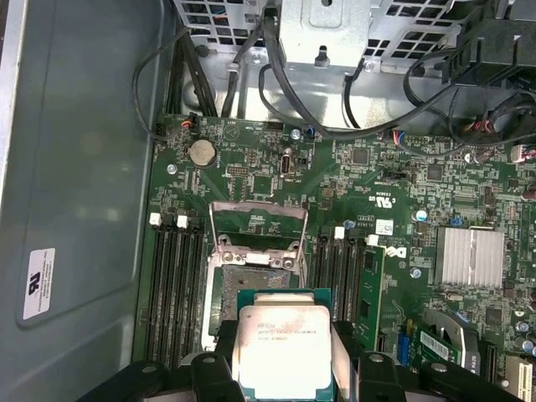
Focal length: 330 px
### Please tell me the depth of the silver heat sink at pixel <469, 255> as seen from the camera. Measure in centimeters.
Roughly 24.1 centimeters.

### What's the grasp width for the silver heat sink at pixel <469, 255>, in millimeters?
Roughly 46 millimeters.

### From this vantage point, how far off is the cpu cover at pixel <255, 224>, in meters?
Roughly 0.258 meters.

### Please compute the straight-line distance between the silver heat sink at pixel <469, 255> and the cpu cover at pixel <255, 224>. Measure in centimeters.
Roughly 15.9 centimeters.

